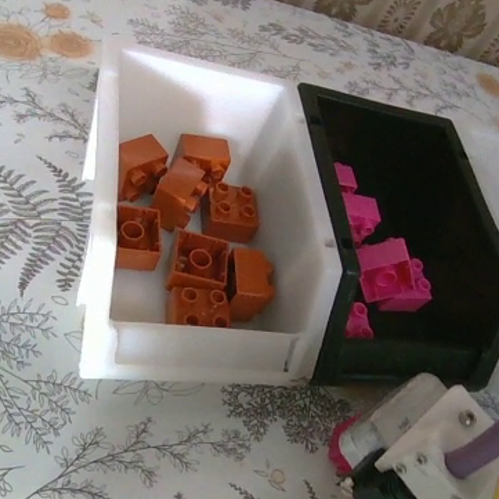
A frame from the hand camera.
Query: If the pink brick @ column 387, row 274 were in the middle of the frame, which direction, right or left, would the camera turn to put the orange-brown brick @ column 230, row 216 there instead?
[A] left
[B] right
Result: [A] left
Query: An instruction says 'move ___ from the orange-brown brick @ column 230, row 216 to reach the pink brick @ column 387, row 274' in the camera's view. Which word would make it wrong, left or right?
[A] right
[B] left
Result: [B] left
